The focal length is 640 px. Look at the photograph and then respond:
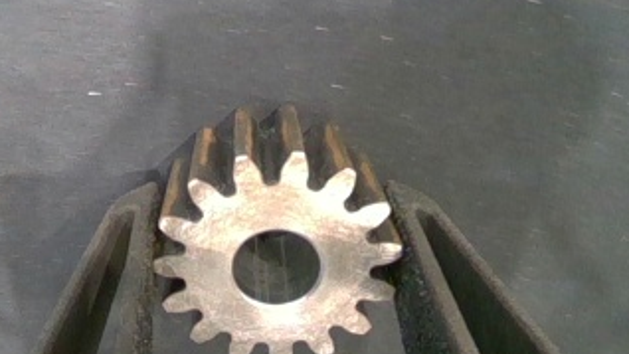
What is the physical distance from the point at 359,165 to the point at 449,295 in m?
0.034

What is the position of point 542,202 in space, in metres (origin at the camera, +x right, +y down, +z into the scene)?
(0.045, 0.006, 0.137)

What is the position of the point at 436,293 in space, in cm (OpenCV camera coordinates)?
(1.7, 1.7, 9.4)

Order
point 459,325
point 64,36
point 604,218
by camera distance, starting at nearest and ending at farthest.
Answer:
point 459,325 → point 64,36 → point 604,218

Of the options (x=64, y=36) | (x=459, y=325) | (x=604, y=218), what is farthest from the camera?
(x=604, y=218)

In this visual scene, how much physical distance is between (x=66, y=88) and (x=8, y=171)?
0.87 inches

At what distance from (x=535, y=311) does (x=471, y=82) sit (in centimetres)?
5.6

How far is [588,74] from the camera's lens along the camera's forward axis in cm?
12.7

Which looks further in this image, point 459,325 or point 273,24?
point 273,24

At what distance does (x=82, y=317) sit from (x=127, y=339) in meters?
0.010

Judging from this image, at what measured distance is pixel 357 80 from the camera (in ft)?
0.402

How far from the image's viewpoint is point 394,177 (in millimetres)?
131

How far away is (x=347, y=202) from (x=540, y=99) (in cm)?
4.5

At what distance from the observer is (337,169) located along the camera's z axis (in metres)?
0.104

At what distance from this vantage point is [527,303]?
0.147 meters

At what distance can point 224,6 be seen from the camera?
115 millimetres

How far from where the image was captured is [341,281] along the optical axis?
111 millimetres

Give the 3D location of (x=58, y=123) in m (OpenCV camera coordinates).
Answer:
(-0.050, -0.011, 0.120)

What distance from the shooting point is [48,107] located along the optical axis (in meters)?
0.119

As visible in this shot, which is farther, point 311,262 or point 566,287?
point 566,287

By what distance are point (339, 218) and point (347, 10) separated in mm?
38

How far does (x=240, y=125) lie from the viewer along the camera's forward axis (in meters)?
0.116

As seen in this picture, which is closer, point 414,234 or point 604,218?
point 414,234
